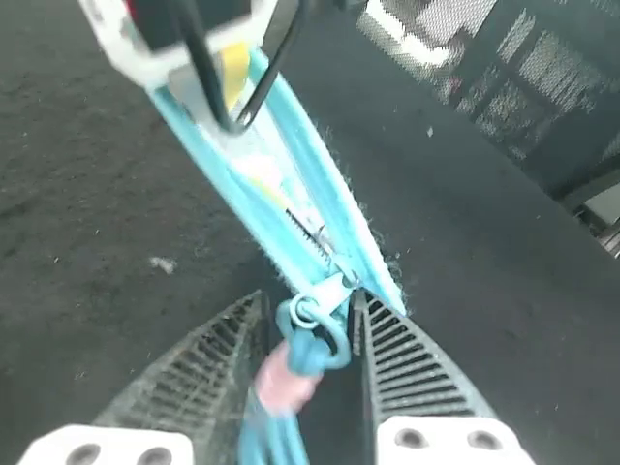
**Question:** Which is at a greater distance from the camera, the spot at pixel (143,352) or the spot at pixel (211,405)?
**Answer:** spot at pixel (143,352)

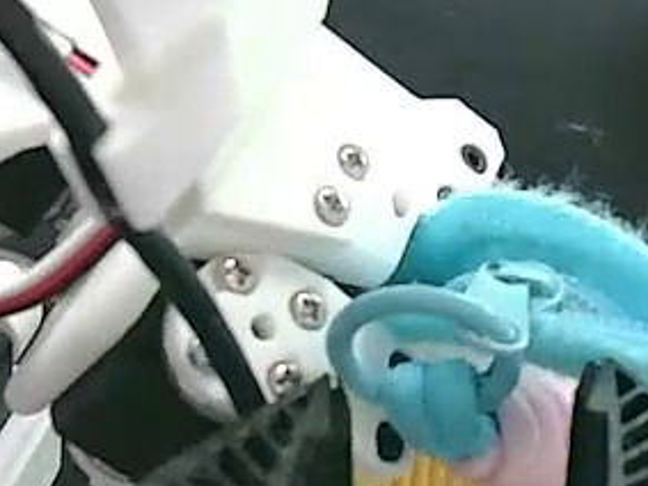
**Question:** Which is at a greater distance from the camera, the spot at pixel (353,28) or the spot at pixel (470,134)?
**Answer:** spot at pixel (353,28)

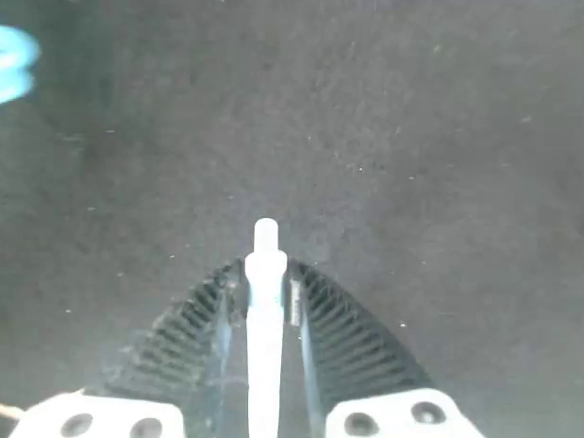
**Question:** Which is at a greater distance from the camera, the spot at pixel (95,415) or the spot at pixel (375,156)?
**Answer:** spot at pixel (375,156)

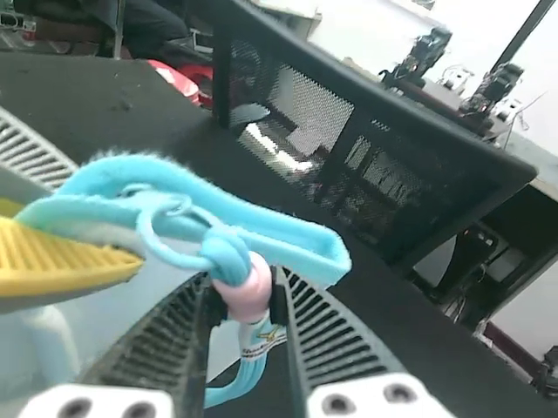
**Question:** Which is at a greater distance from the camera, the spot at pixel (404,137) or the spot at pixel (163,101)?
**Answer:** spot at pixel (163,101)

